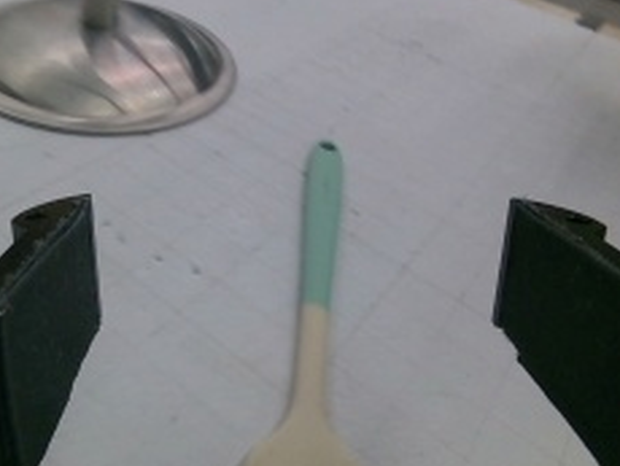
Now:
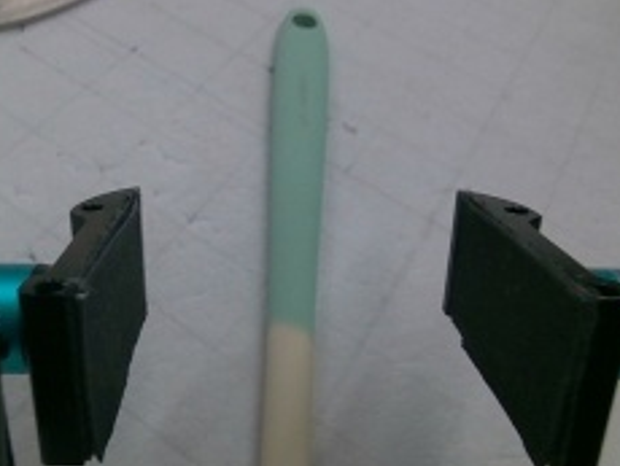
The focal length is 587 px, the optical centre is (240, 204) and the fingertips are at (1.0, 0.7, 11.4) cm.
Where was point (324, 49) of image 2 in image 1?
[340, 165]
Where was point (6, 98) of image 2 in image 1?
[138, 172]
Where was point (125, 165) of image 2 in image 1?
[214, 216]
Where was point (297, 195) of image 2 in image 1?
[321, 242]
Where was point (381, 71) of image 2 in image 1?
[377, 181]
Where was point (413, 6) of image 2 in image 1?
[400, 146]
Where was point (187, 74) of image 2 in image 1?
[251, 171]
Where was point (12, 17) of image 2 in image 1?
[137, 127]
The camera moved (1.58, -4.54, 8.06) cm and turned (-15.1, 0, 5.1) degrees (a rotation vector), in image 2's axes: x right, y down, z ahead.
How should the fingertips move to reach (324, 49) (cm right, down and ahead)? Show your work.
Match in image 1: (340, 165)
Lens distortion: small
Corrected for the turn = (340, 165) rotated by (15.1, 0, -5.1) degrees = (334, -6)
Parallax in y = -6 - 49 = -55 px
Pixels from centre = -6 - 204 = -210 px
Depth = (focal length * move down - pixels from centre * move ahead) / parallax = (587 * (-4.54) - (-210) * 8.06) / (-55) = (-2664.98 - (-1692.6)) / (-55) = -972.38 / (-55) = 17.7 cm
Right of the camera = (x - centre x) * depth / focal length = (324 - 240) * 17.7 / 587 = 2.5 cm
Down from the camera = (y - centre y) * depth / focal length = (49 - 204) * 17.7 / 587 = -4.7 cm
From the fingertips = (right, down, depth) - fingertips = (2.5, -4.7, 17.7) - (1.0, 0.7, 11.4) = (1.5, -5.4, 6.3) cm
If I closed now, would that point be between the fingertips? no
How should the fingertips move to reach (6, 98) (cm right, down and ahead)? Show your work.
Match in image 1: (138, 172)
Lens distortion: small
Corrected for the turn = (138, 172) rotated by (15.1, 0, -5.1) degrees = (123, 21)
Parallax in x = 123 - 6 = 117 px
Pixels from centre = 123 - 240 = -117 px
Depth = (focal length * move right - pixels from centre * move ahead) / parallax = (587 * 1.58 - (-117) * 8.06) / 117 = (927.46 - (-943.02)) / 117 = 1870.48 / 117 = 16.0 cm
Right of the camera = (x - centre x) * depth / focal length = (6 - 240) * 16.0 / 587 = -6.4 cm
Down from the camera = (y - centre y) * depth / focal length = (98 - 204) * 16.0 / 587 = -2.9 cm
From the fingertips = (right, down, depth) - fingertips = (-6.4, -2.9, 16.0) - (1.0, 0.7, 11.4) = (-7.4, -3.6, 4.6) cm
If I closed now, would that point be between the fingertips? no
